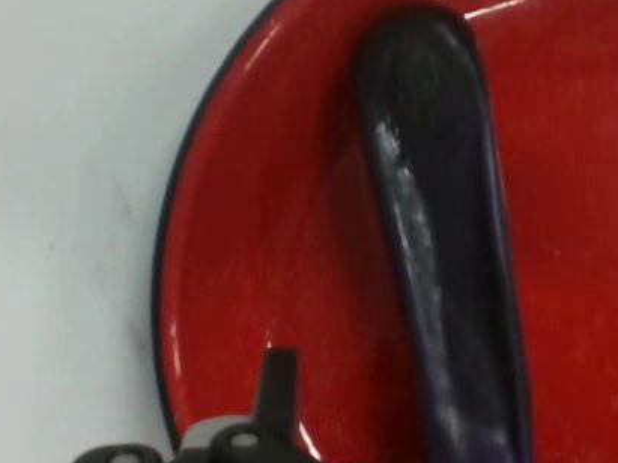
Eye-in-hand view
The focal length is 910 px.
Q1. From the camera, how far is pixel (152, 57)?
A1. 28.7 centimetres.

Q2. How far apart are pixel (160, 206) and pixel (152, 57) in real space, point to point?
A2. 4.7 centimetres.

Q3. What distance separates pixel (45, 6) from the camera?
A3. 29.4 centimetres.

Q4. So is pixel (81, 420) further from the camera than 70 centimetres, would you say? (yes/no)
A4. No.

